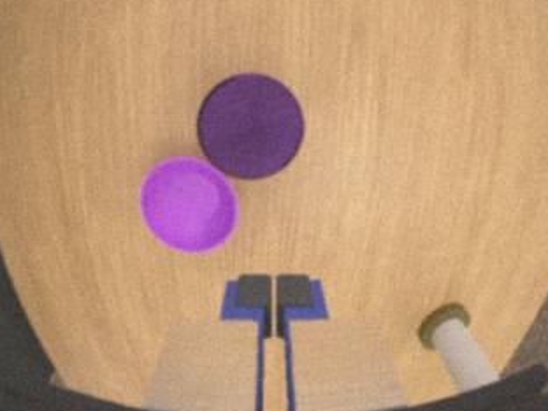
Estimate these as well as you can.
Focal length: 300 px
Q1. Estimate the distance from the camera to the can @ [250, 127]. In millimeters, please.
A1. Approximately 194 millimeters

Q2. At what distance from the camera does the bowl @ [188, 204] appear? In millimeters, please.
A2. Approximately 329 millimeters

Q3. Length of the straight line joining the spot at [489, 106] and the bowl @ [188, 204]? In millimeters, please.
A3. Approximately 374 millimeters

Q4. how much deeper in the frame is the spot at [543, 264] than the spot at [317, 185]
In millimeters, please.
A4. Approximately 55 millimeters

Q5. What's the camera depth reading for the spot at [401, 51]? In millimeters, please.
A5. Approximately 269 millimeters

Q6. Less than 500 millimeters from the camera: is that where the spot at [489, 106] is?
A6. Yep

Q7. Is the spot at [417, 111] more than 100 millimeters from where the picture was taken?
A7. Yep

